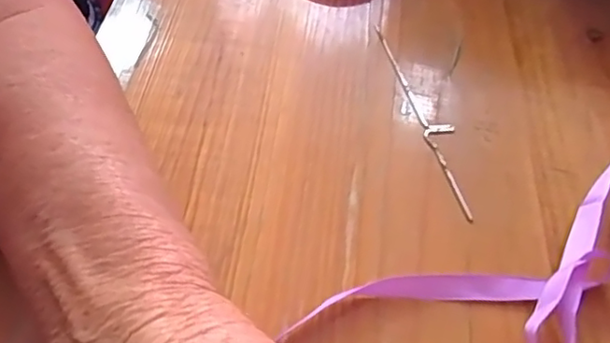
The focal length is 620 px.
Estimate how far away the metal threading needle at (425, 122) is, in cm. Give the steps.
Edge pixels: (375, 29), (472, 215)
True size ~ 10.3 cm
Apparent size = sqrt((472 - 375)**2 + (215 - 29)**2) = 210 px
Depth = focal length * true size / apparent size = 620 * 10.3 / 210 = 30.4 cm
